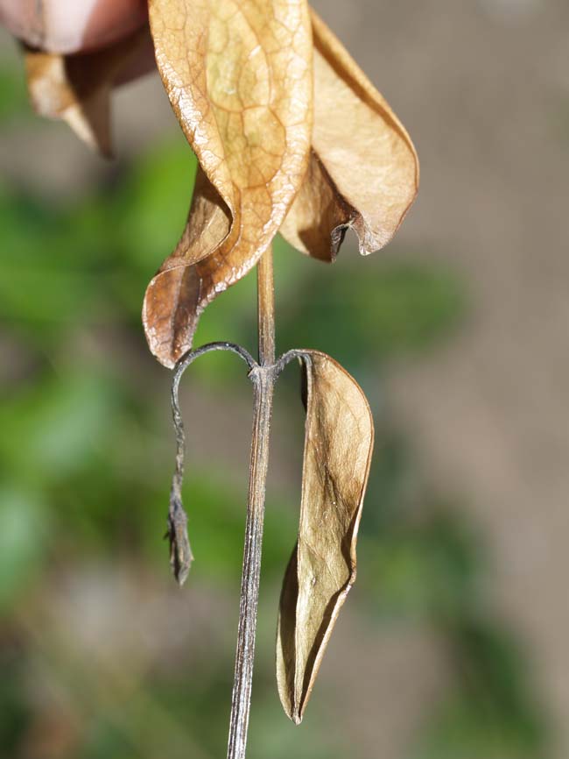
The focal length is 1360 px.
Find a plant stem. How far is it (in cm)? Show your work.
Position in the image: (256, 507)
Edges: (238, 756), (270, 248)
Span in pixels = √((270 − 238)² + (756 − 248)²) = 509 px
Actual span ≈ 5.5 cm
Distance = focal length × actual span ÷ span in pixels = 1360 × 5.5 ÷ 509 = 14.7 cm
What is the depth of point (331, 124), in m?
0.17
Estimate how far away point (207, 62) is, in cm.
16.3
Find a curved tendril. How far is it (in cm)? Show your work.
Position in the image: (175, 492)
Edges: (179, 583), (208, 343)
Span in pixels = √((208 − 179)² + (583 − 343)²) = 242 px
Actual span ≈ 2.9 cm
Distance = focal length × actual span ÷ span in pixels = 1360 × 2.9 ÷ 242 = 16.3 cm
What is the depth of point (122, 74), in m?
0.21
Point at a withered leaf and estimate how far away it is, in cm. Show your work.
Position in the image: (321, 527)
Edges: (295, 721), (342, 369)
Span in pixels = √((342 − 295)² + (721 − 369)²) = 355 px
Actual span ≈ 4.1 cm
Distance = focal length × actual span ÷ span in pixels = 1360 × 4.1 ÷ 355 = 15.7 cm
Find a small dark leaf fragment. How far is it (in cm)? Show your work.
Position in the image: (179, 541)
Edges: (174, 495), (182, 585)
Span in pixels = √((182 − 174)² + (585 − 495)²) = 90 px
Actual span ≈ 1.1 cm
Distance = focal length × actual span ÷ span in pixels = 1360 × 1.1 ÷ 90 = 16.6 cm
